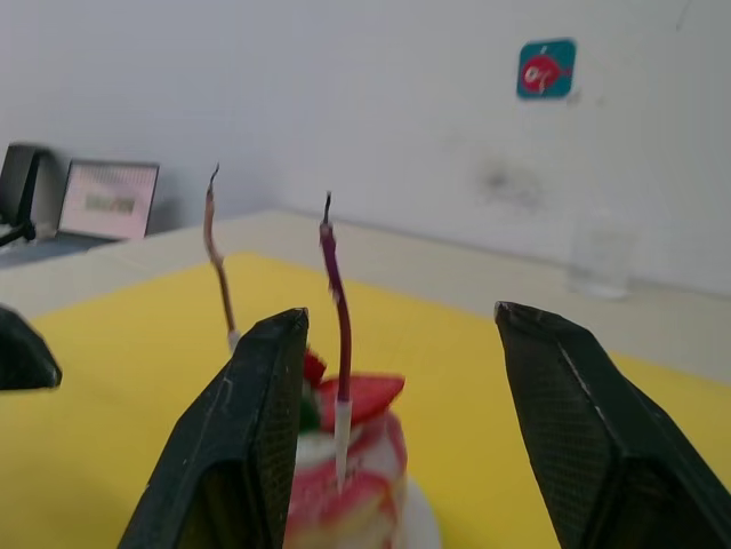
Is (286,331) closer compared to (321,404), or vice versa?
(286,331)

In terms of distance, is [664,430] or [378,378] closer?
[664,430]

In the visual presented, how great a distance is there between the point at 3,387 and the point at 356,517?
0.124m

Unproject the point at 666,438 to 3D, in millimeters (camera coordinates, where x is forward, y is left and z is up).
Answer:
(60, -41, -23)

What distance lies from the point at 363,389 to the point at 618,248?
1.561 ft

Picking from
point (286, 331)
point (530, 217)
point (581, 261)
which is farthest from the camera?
point (530, 217)

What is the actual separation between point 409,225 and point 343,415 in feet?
2.106

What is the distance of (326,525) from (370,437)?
0.098 feet

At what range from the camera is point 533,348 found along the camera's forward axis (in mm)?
82

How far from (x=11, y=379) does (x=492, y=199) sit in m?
0.631

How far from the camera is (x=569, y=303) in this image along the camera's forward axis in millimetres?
511

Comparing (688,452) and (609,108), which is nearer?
(688,452)

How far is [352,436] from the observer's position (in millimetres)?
149

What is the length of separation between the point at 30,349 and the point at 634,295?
59.0cm

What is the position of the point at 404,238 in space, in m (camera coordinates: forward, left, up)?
(0.762, -0.065, 0.054)

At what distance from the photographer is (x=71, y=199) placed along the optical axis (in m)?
1.159

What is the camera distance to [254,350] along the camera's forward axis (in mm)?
77

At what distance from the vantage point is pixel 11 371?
14.5 cm

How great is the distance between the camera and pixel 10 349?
0.144m

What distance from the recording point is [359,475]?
145mm

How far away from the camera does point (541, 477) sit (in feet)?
0.265

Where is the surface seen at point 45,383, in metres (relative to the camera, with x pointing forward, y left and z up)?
(0.146, 0.107, -0.037)

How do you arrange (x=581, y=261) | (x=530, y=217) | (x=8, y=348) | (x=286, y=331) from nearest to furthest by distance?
(x=286, y=331) → (x=8, y=348) → (x=581, y=261) → (x=530, y=217)
